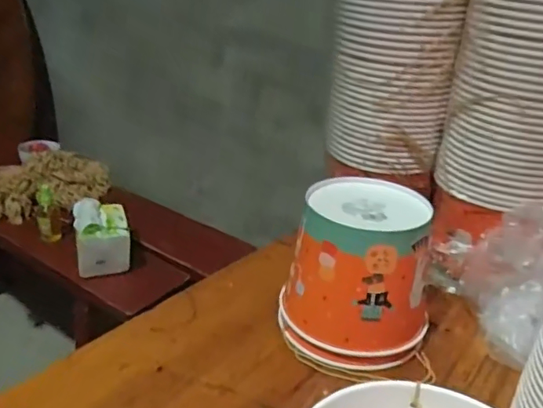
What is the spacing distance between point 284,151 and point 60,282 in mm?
869

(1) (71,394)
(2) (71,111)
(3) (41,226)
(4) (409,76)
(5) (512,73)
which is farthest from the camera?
(2) (71,111)

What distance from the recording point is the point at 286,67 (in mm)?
1304

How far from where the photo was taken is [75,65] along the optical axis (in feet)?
5.687

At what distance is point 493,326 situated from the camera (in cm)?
56.0

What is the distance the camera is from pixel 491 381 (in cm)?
54.0

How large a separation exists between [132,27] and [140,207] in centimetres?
47.4

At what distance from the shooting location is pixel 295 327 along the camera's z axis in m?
0.566

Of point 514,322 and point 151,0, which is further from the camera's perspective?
point 151,0

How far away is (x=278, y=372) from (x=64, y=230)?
758mm

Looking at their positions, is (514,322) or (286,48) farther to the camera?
(286,48)

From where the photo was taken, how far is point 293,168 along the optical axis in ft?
4.424

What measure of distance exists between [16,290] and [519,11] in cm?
158.8

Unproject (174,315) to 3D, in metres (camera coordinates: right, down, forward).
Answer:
(-0.112, 0.128, 0.612)

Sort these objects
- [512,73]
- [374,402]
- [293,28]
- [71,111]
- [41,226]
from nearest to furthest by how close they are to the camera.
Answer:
[374,402]
[512,73]
[41,226]
[293,28]
[71,111]

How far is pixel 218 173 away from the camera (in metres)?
1.336

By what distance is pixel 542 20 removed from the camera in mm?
542

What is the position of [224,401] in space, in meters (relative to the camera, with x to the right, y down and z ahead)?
(-0.045, 0.186, 0.501)

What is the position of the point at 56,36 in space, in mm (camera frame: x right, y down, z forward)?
(-669, -522, 1652)

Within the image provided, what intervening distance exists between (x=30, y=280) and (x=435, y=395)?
156.8cm

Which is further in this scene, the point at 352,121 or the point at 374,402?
the point at 352,121

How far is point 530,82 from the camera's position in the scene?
1.831 feet

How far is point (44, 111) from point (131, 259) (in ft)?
3.009
